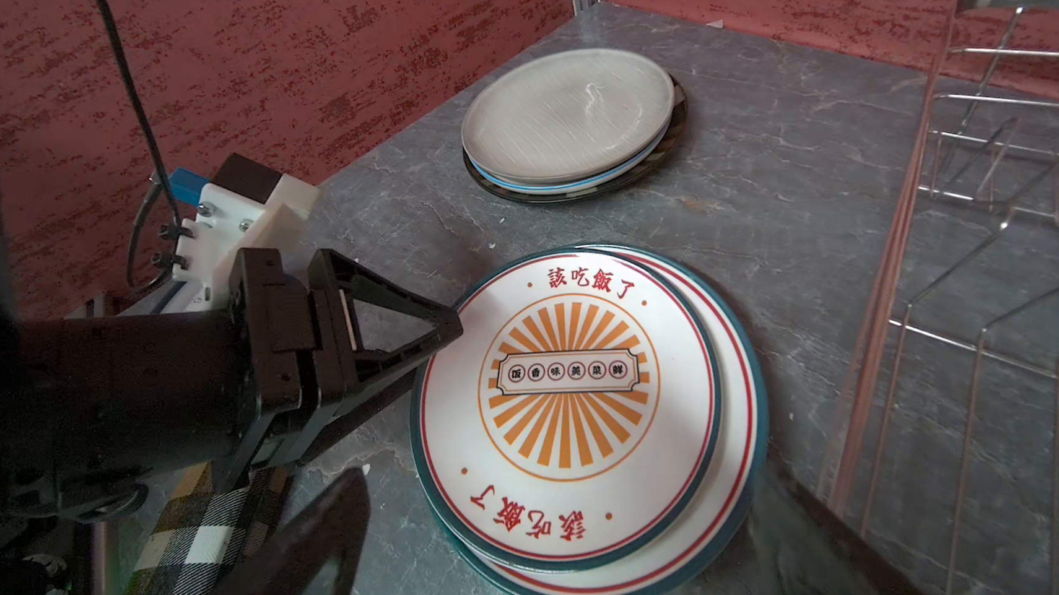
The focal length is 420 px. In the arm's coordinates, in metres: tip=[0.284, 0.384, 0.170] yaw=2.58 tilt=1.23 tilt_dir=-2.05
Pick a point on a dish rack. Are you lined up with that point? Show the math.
Dish rack: at (1017, 416)
Where the gripper would land if it went straight down: (615, 581)
Error right in the picture ≈ 0.210 m
Error up in the picture ≈ 0.061 m
Picture right, in the arm's axes = (cos(yaw), sin(yaw)) = (cos(2.58), sin(2.58)) = (-0.846, 0.533)
Picture up, in the arm's axes = (-sin(yaw), cos(yaw)) = (-0.533, -0.846)
Move = error right × picture right + error up × picture up = 0.210 × (-0.846, 0.533) + 0.061 × (-0.533, -0.846) = (-0.210, 0.060) m
Target = tip + move = (0.284, 0.384) + (-0.210, 0.060) = (0.074, 0.444) m
Length of the move = √((-0.210)² + 0.060²) = 0.218 m
Lined up (within 0.02 m)? 0.218 ≥ 0.02, so no
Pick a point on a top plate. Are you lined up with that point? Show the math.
Top plate: at (580, 107)
Where the gripper would land if it went straight down: (615, 581)
Error right in the picture ≈ 0.004 m
Error up in the picture ≈ 0.367 m
Picture right, in the arm's axes = (cos(yaw), sin(yaw)) = (cos(2.58), sin(2.58)) = (-0.846, 0.533)
Picture up, in the arm's axes = (-sin(yaw), cos(yaw)) = (-0.533, -0.846)
Move = error right × picture right + error up × picture up = 0.004 × (-0.846, 0.533) + 0.367 × (-0.533, -0.846) = (-0.199, -0.308) m
Target = tip + move = (0.284, 0.384) + (-0.199, -0.308) = (0.085, 0.076) m
Length of the move = √((-0.199)² + (-0.308)²) = 0.367 m
Lined up (within 0.02 m)? 0.367 ≥ 0.02, so no
